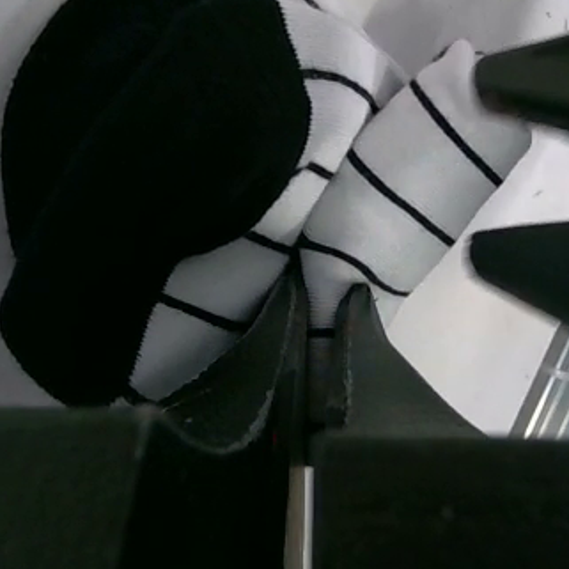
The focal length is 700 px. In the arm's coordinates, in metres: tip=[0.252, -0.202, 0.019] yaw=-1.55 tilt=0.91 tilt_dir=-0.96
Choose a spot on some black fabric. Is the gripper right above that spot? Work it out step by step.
Black fabric: at (151, 146)
Going straight down, the gripper lands at: (283, 269)
Gap right in the image: about -0.038 m
Gap up in the image: about 0.043 m
Image right, in the arm's axes = (cos(yaw), sin(yaw)) = (cos(-1.55), sin(-1.55)) = (0.021, -1.000)
Image up, in the arm's axes = (-sin(yaw), cos(yaw)) = (1.000, 0.021)
Move = gap right * image right + gap up * image up = -0.038 * (0.021, -1.000) + 0.043 * (1.000, 0.021) = (0.042, 0.039) m
New position = tip + move = (0.252, -0.202) + (0.042, 0.039) = (0.294, -0.163) m
Distance to move = sqrt(0.042^2 + 0.039^2) = 0.057 m
Lined up (within 0.02 m)? 0.057 >= 0.02, so no
